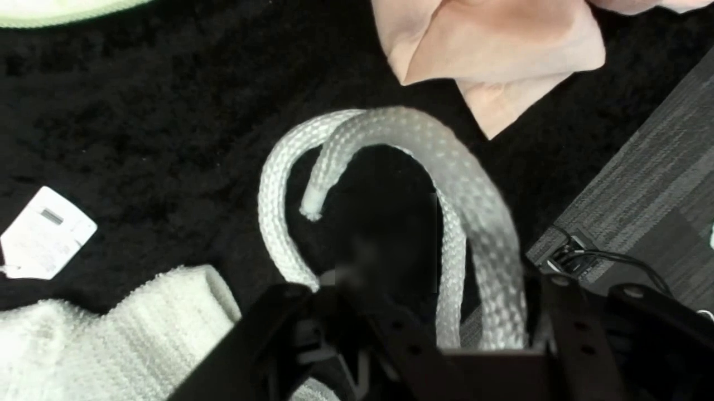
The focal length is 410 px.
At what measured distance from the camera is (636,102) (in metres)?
0.23

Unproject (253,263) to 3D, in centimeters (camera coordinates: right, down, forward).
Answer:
(-6.0, 3.4, 23.2)

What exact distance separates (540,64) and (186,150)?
0.18 meters

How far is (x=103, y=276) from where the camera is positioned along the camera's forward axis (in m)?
0.23

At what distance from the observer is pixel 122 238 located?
0.22 metres

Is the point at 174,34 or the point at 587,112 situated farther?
the point at 587,112

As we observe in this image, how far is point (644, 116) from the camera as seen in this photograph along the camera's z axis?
0.23 metres

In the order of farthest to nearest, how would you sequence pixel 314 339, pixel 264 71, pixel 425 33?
1. pixel 264 71
2. pixel 425 33
3. pixel 314 339

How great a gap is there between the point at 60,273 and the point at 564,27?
0.920 feet

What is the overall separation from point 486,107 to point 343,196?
8.8 centimetres

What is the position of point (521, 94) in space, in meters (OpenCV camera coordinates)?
(0.083, -0.055, 0.209)

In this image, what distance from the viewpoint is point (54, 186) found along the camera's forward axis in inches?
8.32

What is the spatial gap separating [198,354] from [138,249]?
0.07 m

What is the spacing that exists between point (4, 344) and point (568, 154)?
12.97 inches

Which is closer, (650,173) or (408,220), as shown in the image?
(408,220)

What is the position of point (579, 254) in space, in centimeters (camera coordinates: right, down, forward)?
(69.6, 16.2, 129.3)

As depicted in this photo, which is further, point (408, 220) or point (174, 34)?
point (408, 220)

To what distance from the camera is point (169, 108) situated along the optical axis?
20.5 cm

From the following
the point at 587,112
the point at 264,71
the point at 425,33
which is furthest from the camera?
the point at 587,112

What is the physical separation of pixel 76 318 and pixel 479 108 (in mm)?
239

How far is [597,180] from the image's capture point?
3.960 feet

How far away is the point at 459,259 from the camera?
0.23 m

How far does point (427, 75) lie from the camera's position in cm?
19.5
